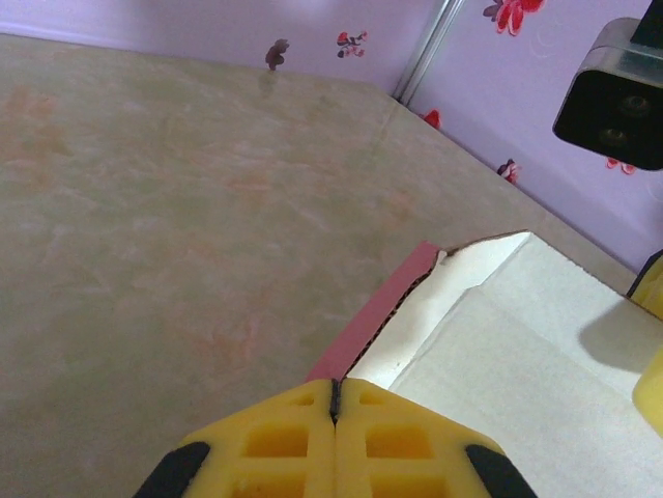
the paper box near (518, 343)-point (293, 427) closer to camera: point (293, 427)
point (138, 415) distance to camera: 6.4 inches
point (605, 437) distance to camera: 5.0 inches
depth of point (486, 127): 27.7 inches
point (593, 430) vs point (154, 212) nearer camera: point (593, 430)
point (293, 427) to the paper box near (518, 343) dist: 3.6 inches
